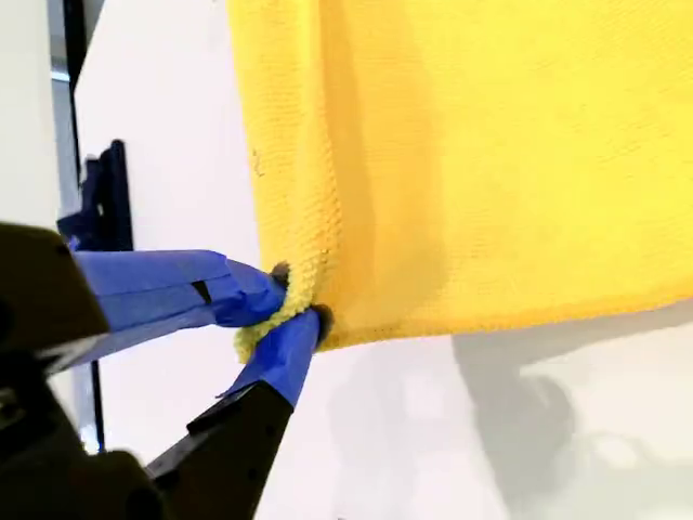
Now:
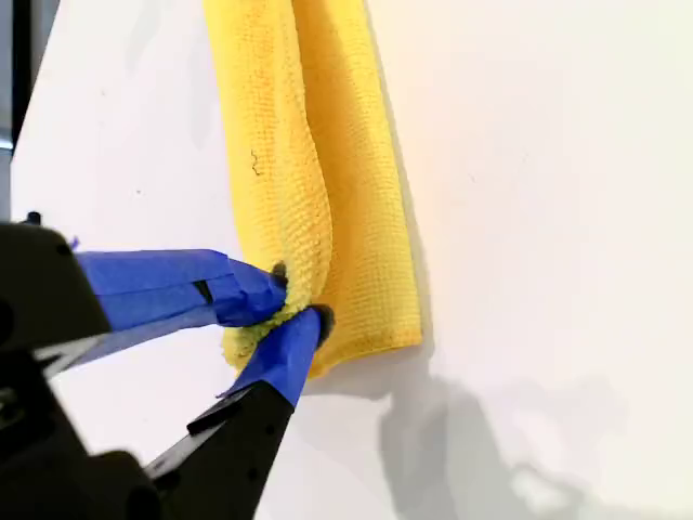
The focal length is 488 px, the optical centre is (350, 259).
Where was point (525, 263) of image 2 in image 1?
out of view
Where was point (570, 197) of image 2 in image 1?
out of view
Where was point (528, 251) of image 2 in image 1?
out of view
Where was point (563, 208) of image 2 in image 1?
out of view
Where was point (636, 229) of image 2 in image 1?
out of view
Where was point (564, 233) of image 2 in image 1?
out of view
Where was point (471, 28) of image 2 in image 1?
out of view
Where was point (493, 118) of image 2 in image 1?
out of view
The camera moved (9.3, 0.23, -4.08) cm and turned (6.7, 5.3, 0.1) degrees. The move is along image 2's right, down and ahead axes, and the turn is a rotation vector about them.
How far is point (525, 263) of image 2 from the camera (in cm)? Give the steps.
Same point in image 1: out of view, so can't triangulate
Depth: about 15.9 cm
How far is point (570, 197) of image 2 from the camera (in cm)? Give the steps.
Same point in image 1: out of view, so can't triangulate
Depth: about 15.1 cm
